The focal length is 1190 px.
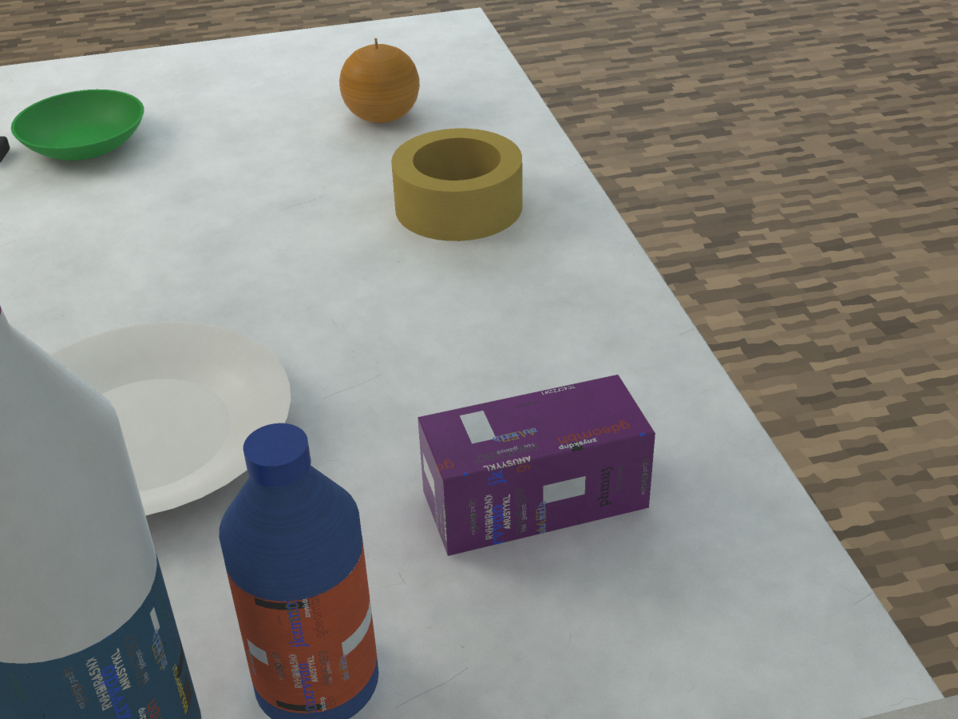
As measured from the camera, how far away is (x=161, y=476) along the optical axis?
2.580 feet

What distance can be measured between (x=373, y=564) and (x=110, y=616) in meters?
0.25

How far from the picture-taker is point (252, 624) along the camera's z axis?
23.25 inches

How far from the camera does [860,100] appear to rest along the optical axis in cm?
312.3

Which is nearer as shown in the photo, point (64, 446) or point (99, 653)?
point (64, 446)

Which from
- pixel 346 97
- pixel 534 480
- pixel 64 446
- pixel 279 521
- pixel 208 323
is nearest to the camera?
pixel 64 446

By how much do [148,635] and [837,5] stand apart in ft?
11.65

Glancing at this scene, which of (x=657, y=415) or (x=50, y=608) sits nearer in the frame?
(x=50, y=608)

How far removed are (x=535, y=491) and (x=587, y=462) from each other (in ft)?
0.12

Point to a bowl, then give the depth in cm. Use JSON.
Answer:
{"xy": [78, 124], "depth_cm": 119.1}

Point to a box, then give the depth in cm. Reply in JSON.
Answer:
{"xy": [535, 462], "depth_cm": 70.3}

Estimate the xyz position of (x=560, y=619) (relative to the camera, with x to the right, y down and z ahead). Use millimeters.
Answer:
(47, 150, 689)

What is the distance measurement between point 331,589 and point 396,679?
0.353 feet

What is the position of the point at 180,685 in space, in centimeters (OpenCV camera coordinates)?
(-13.9, 15.2, 55.4)

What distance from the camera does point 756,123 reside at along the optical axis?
3.04 meters

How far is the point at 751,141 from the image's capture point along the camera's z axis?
2.96 m

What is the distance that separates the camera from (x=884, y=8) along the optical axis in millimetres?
3602

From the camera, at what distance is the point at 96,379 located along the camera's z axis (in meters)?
0.86

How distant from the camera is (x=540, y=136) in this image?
1158 mm
